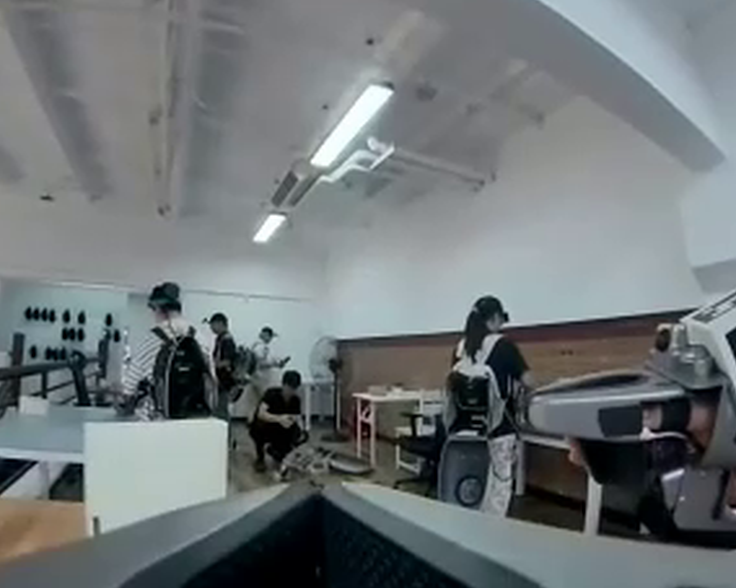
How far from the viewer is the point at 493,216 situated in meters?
3.648

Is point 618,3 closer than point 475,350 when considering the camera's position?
Yes

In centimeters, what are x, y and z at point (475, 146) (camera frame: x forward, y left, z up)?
(373.9, -108.6, 145.3)

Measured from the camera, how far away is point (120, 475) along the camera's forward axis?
1.709 feet

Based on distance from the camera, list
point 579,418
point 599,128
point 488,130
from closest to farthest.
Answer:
point 579,418 < point 599,128 < point 488,130

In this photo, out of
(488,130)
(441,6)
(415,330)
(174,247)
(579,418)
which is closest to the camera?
(579,418)

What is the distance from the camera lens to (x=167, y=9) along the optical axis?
1963 millimetres

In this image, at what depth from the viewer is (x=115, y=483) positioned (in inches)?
20.18

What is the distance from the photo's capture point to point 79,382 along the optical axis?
2.758 m

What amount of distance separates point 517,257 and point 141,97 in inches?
152.10

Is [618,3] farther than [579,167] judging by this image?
No

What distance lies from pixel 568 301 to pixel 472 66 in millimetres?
1933

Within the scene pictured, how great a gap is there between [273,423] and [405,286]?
2317 millimetres

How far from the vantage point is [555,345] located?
304.1 cm

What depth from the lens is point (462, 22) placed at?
1041mm

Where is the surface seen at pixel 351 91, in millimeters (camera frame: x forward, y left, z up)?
(2869, 100, 1588)

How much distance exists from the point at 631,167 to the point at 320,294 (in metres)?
4.713

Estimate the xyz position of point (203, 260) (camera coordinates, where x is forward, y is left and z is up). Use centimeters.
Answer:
(566.4, 253.2, 53.1)

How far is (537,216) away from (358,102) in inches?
69.34

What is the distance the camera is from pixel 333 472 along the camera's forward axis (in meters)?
3.726

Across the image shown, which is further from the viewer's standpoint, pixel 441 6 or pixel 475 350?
pixel 475 350

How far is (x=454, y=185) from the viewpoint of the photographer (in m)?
3.862

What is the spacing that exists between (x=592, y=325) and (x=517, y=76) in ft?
6.314
